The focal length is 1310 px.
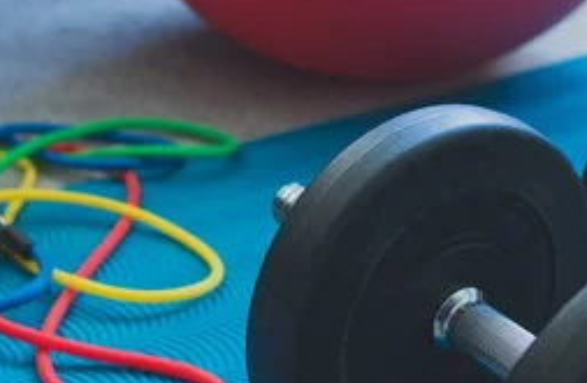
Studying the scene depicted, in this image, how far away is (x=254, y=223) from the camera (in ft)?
3.75

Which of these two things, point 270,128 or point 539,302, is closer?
point 539,302

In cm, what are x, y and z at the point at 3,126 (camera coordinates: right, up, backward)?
(-28, 6, -131)

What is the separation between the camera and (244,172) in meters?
1.24

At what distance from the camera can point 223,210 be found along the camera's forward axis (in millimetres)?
1165

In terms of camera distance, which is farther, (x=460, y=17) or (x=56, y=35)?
(x=56, y=35)

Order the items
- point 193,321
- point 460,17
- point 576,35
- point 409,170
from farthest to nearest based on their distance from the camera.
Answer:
point 576,35 > point 460,17 > point 193,321 > point 409,170

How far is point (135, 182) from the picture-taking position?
1197 mm

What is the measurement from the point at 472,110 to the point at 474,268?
89mm

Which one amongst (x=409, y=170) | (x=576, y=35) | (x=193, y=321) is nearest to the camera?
(x=409, y=170)

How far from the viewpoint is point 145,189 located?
1.21 metres

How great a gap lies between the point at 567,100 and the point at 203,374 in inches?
24.7

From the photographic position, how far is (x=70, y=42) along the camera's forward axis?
1594 mm

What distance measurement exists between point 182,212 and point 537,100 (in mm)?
440

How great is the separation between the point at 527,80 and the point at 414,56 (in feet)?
0.62

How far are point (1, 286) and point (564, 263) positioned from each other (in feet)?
1.55

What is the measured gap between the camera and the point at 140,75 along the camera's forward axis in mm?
1491

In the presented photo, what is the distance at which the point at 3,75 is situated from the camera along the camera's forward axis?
1488 mm

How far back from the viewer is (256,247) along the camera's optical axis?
110 cm

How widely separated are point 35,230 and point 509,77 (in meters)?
0.59

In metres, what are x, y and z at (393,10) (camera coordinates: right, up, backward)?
(0.10, 0.17, -1.25)

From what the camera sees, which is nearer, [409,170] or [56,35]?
[409,170]

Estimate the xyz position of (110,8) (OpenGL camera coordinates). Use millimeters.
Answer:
(-239, 239, -1720)
